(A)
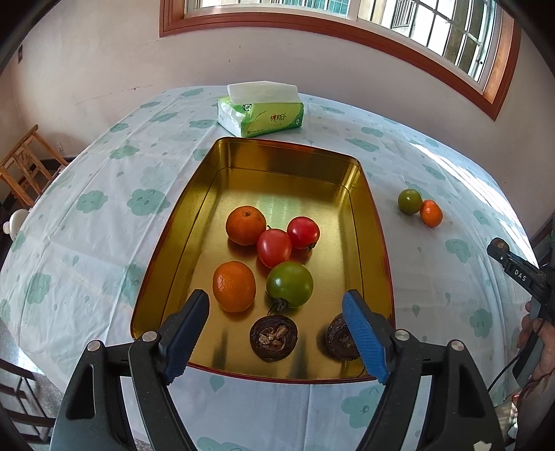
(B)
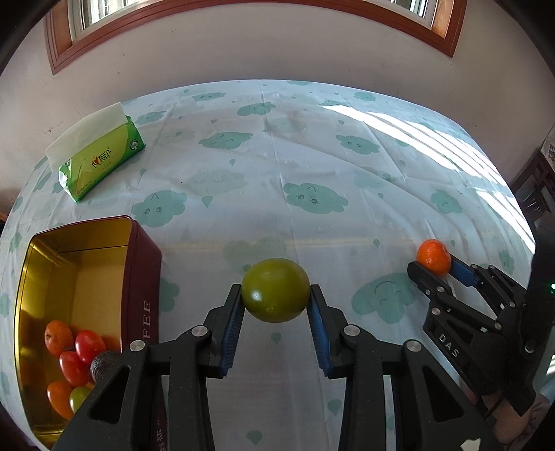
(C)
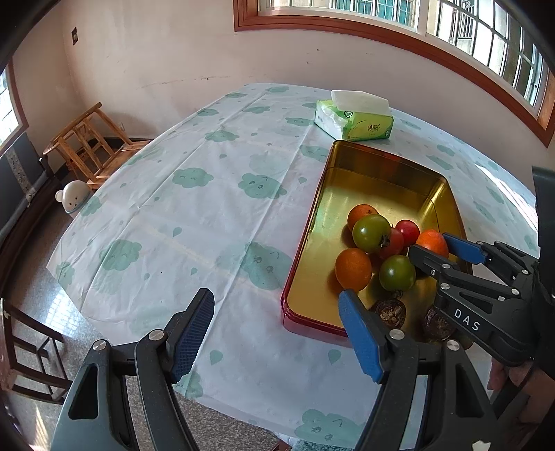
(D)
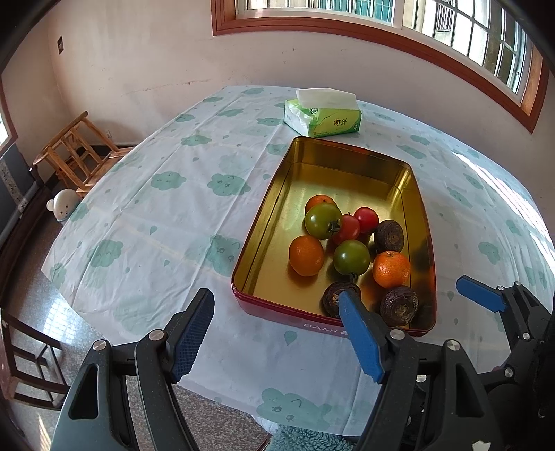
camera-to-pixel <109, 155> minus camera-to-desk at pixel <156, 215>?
27.8 in
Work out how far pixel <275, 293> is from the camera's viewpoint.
7.9 in
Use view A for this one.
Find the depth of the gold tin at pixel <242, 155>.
10.0 in
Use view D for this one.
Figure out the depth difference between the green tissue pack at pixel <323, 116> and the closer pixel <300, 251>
5.6 in
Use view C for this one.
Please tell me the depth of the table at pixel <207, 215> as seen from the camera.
9.6 in
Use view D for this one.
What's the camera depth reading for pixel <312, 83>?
27.9 in
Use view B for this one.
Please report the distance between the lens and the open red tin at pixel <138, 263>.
5.1 in
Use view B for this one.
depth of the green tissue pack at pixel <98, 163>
7.8 in
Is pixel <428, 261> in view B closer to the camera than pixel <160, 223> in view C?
yes
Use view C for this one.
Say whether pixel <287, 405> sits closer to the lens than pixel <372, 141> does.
yes
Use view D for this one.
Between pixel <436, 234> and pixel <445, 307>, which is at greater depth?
pixel <436, 234>
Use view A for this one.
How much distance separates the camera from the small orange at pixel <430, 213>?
9.3 in
